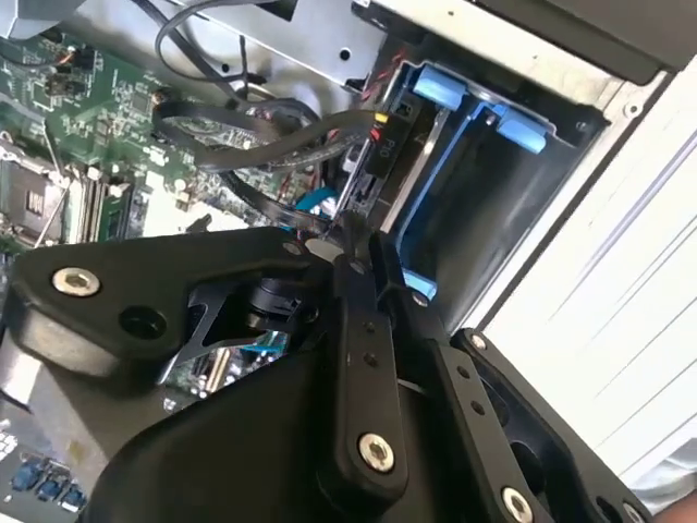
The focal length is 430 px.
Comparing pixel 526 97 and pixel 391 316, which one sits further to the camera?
pixel 526 97

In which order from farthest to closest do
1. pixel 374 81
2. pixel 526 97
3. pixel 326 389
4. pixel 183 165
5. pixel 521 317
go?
pixel 521 317 → pixel 183 165 → pixel 374 81 → pixel 526 97 → pixel 326 389

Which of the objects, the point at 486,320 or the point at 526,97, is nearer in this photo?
the point at 526,97

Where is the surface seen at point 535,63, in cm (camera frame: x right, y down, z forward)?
(5.6, -5.8, 12.7)

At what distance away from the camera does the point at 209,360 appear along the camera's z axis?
1.294ft

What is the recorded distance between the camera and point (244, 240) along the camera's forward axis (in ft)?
0.356

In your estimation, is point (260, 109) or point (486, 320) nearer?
point (486, 320)

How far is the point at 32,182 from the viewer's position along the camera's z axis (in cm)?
34.9

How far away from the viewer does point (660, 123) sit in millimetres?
278

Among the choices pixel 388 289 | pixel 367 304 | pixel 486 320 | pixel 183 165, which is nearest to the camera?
pixel 367 304

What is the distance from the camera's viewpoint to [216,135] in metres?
0.307

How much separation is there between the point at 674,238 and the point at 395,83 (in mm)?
273

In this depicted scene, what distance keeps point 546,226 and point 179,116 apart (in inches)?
10.07

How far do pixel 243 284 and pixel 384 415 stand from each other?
0.159ft

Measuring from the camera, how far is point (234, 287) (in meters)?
0.101

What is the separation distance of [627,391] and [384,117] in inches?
14.04

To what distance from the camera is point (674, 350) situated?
1.129ft

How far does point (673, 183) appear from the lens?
0.958 feet

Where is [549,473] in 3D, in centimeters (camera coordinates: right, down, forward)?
(4.2, 4.4, 8.9)

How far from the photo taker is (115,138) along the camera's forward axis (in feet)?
1.058

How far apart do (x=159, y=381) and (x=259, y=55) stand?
0.266m

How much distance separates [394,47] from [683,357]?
342mm

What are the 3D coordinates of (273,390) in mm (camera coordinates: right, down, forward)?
(-13, 24, 77)
